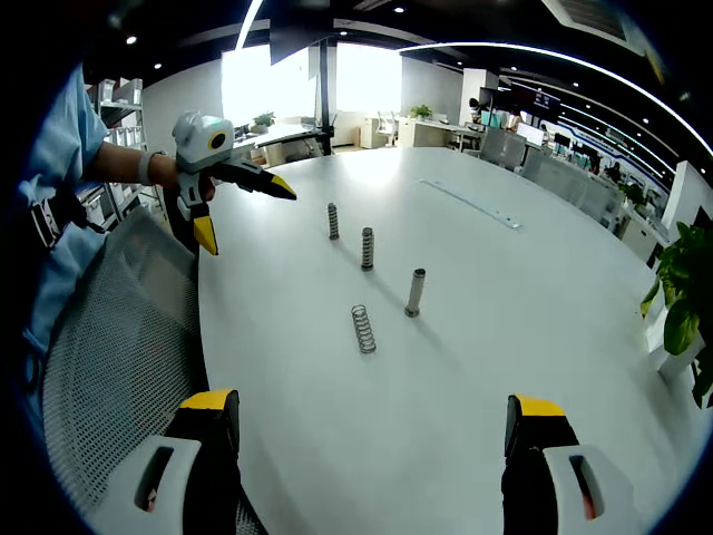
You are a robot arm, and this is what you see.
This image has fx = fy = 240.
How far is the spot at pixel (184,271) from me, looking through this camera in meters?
0.313
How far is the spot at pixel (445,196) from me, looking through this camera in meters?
0.512
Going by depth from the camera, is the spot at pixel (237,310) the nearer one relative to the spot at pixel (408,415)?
Nope
